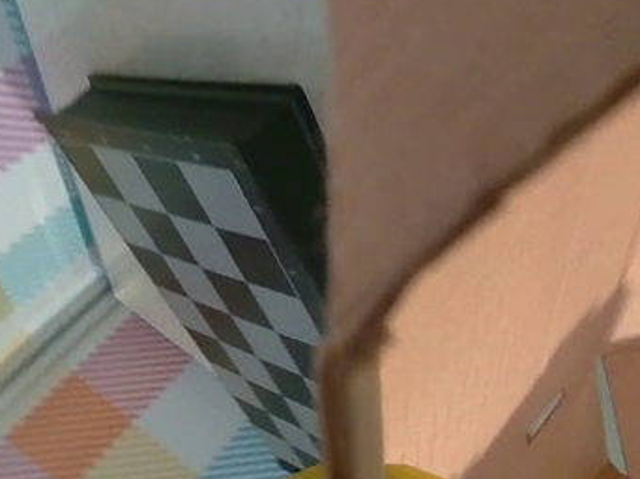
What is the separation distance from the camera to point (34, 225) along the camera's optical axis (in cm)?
64.8

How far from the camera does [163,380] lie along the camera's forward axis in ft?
2.542

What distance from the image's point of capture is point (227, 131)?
0.315 m

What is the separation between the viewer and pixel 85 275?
2.515 ft

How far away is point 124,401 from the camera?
761 mm

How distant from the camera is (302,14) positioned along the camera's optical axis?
285 millimetres

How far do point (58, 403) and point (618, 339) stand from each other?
66.1cm

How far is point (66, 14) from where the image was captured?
409 millimetres

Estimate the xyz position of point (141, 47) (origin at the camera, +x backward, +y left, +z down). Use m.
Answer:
(-0.380, 0.092, -0.099)

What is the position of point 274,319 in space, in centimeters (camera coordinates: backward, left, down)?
(-40.7, 2.5, 4.4)

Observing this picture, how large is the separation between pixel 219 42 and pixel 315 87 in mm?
55

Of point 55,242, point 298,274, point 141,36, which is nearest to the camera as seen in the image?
point 298,274

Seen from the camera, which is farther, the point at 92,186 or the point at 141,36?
the point at 92,186

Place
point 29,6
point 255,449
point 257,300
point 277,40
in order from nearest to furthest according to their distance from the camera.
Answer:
point 277,40, point 257,300, point 29,6, point 255,449

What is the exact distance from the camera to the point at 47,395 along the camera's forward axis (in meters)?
0.758

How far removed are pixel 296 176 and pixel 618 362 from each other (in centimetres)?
16.3

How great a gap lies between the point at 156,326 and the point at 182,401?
8.8 cm

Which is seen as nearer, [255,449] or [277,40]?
[277,40]

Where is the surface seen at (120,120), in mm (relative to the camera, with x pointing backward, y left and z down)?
(-370, 99, -59)

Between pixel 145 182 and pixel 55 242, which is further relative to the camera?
pixel 55 242

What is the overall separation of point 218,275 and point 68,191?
297mm

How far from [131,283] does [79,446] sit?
0.594 feet

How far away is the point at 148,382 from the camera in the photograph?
773mm
